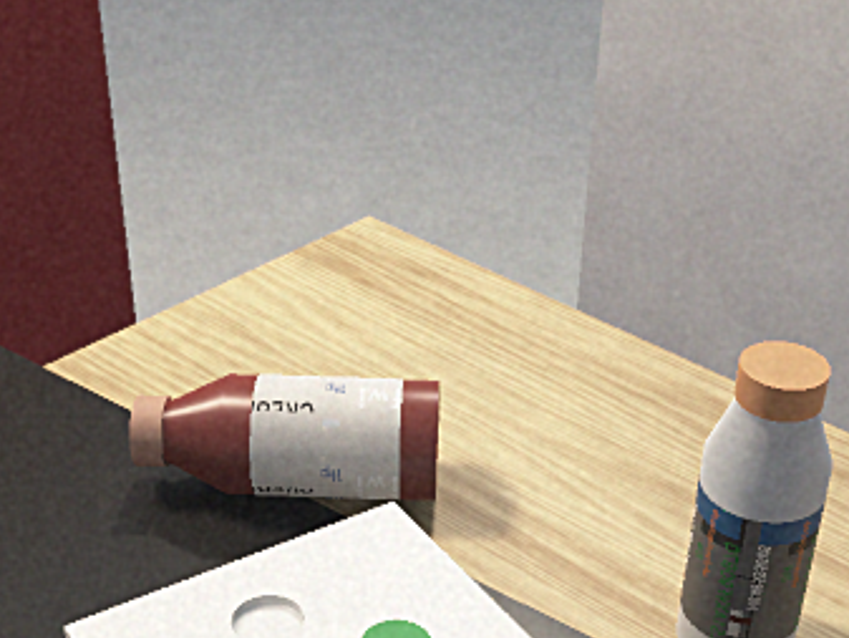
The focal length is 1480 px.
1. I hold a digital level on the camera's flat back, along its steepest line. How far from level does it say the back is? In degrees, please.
About 59°
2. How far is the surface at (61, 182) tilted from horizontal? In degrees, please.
About 90°
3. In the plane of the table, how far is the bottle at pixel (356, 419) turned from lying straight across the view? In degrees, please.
About 2°
